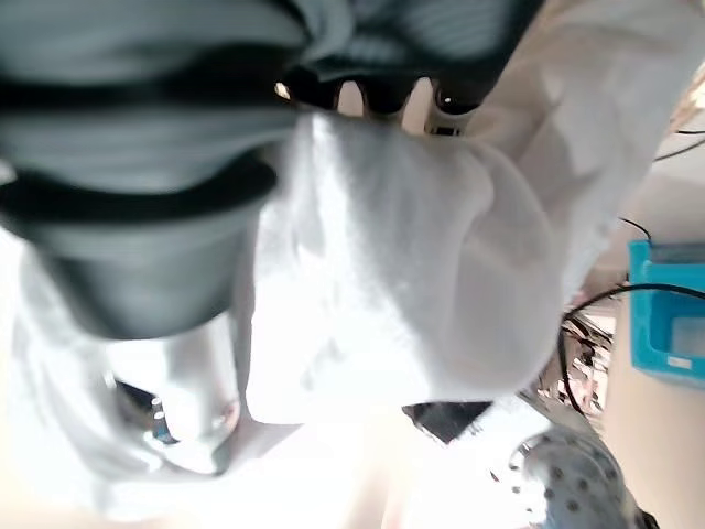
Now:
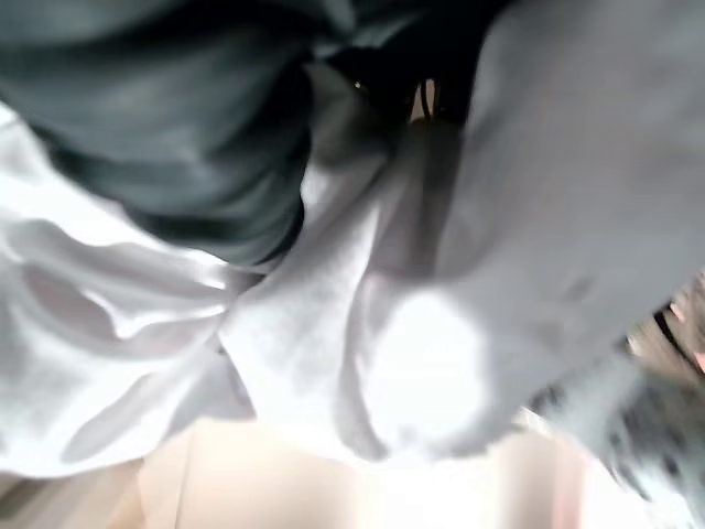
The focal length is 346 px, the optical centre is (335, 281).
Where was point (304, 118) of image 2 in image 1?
moved
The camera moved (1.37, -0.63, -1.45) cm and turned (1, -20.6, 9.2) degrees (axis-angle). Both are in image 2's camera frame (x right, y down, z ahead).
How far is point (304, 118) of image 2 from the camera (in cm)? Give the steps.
In image 1: it moved, so can't triangulate
Depth ≈ 8.1 cm
